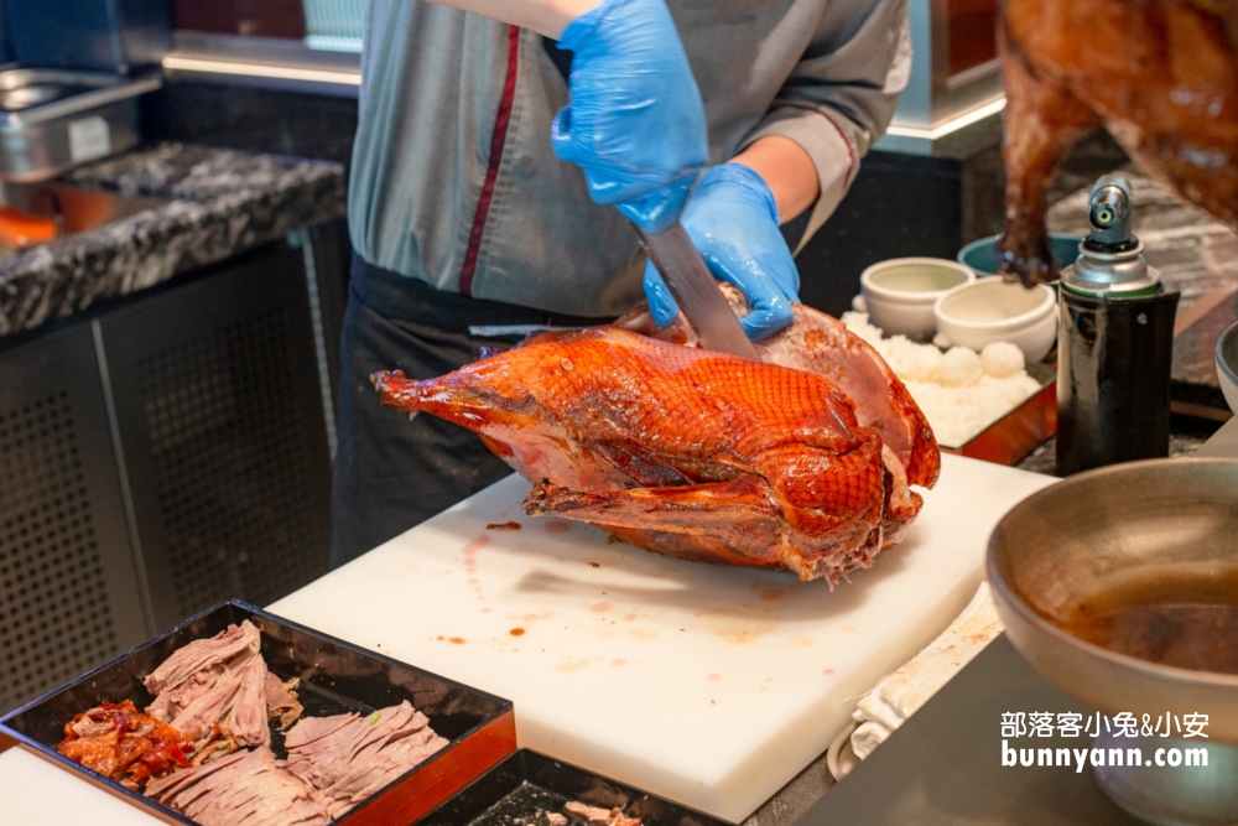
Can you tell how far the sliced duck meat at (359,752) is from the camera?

1.234 metres from the camera.

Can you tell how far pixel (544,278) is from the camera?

1.658 metres from the camera.

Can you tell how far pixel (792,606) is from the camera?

1.359 metres from the camera.

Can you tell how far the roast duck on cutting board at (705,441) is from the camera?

1.350 metres from the camera.

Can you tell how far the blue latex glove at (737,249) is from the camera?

1.514 metres from the camera.

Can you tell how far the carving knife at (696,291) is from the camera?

1.458 metres from the camera.

